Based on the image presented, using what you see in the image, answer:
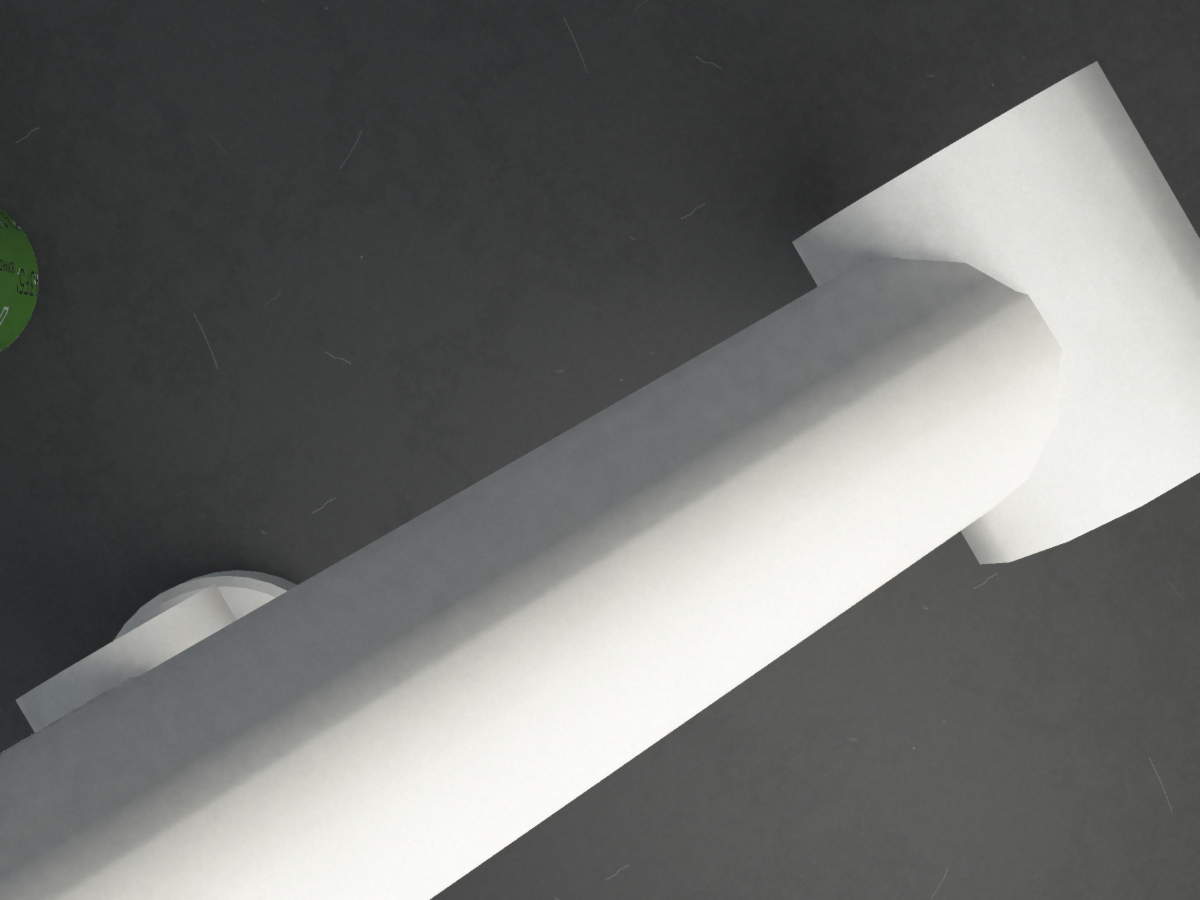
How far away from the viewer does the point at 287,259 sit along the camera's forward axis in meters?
0.86

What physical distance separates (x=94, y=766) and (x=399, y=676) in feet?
0.18

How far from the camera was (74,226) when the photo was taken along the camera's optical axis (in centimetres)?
85.6

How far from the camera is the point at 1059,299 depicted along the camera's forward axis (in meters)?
0.44

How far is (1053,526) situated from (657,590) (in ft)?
0.38

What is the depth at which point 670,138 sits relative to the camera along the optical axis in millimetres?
855

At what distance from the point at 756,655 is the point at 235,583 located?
1.509ft

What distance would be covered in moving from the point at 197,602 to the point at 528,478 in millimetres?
352

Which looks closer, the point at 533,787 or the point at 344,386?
the point at 533,787

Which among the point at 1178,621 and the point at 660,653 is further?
the point at 1178,621

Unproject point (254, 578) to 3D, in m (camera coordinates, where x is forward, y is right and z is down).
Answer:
(0.831, -0.144, 0.054)

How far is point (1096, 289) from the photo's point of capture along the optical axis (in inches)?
17.32

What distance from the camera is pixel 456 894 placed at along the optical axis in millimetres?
864

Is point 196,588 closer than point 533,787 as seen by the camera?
No

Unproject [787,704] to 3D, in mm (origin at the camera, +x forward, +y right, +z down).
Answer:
(861, 81, 110)

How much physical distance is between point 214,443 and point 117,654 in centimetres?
17.9

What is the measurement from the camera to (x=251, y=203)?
33.70 inches

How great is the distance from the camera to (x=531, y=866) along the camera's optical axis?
863 mm

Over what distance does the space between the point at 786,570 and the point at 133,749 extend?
134 mm

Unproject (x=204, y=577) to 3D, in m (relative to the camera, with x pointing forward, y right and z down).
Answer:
(0.831, -0.165, 0.053)

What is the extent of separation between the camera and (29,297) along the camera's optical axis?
0.84 meters
